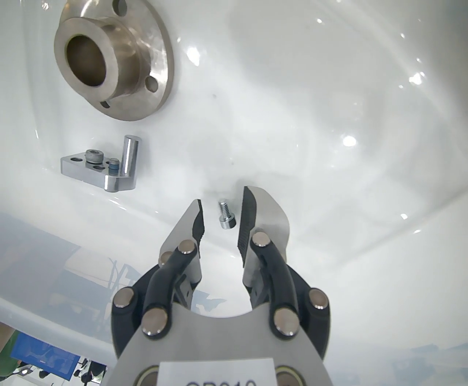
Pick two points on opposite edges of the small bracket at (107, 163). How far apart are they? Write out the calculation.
True span ≈ 4.4 cm
Endpoints: (60, 163), (136, 163)
Span in pixels = 136 − 60 = 76 px
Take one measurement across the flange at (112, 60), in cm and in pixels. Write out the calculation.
True span ≈ 5.1 cm
Endpoints: (56, 60), (173, 60)
Span in pixels = 173 − 56 = 117 px
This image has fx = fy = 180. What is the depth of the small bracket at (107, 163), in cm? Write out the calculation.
Distance = focal length × true span / span in pixels = 180 × 4.4 / 76 = 10.4 cm
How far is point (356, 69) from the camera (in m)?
0.072
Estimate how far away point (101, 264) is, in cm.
22.8
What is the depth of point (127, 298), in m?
0.066
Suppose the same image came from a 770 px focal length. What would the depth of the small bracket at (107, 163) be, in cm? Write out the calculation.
Distance = focal length × true span / span in pixels = 770 × 4.4 / 76 = 44.6 cm
